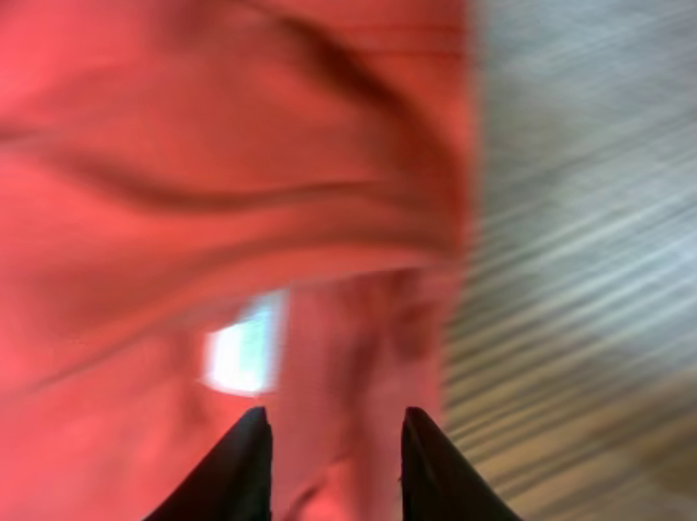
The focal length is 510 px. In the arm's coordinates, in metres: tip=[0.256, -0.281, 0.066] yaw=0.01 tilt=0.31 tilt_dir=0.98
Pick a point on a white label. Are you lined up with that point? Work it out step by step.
White label: pixel (243, 344)
Spot straight below the gripper: (296, 307)
Offset right in the picture ≈ -0.017 m
Offset up in the picture ≈ -0.013 m
Picture right, in the arm's axes = (cos(yaw), sin(yaw)) = (cos(0.01), sin(0.01)) = (1.000, 0.010)
Picture up, in the arm's axes = (-sin(yaw), cos(yaw)) = (-0.010, 1.000)
Move = offset right × picture right + offset up × picture up = -0.017 × (1.000, 0.010) + (-0.013) × (-0.010, 1.000) = (-0.017, -0.013) m
New position = tip + move = (0.256, -0.281) + (-0.017, -0.013) = (0.239, -0.294) m
Distance to move = √((-0.017)² + (-0.013)²) = 0.021 m
Lined up (within 0.02 m)? 0.021 ≥ 0.02, so no
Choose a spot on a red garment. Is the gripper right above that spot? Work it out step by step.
Red garment: pixel (149, 144)
Spot straight below the gripper: (296, 307)
Offset right in the picture ≈ -0.044 m
Offset up in the picture ≈ 0.052 m
Picture right, in the arm's axes = (cos(yaw), sin(yaw)) = (cos(0.01), sin(0.01)) = (1.000, 0.010)
Picture up, in the arm's axes = (-sin(yaw), cos(yaw)) = (-0.010, 1.000)
Move = offset right × picture right + offset up × picture up = -0.044 × (1.000, 0.010) + 0.052 × (-0.010, 1.000) = (-0.045, 0.052) m
New position = tip + move = (0.256, -0.281) + (-0.045, 0.052) = (0.211, -0.229) m
Distance to move = √((-0.045)² + 0.052²) = 0.069 m
Lined up (within 0.02 m)? 0.069 ≥ 0.02, so no
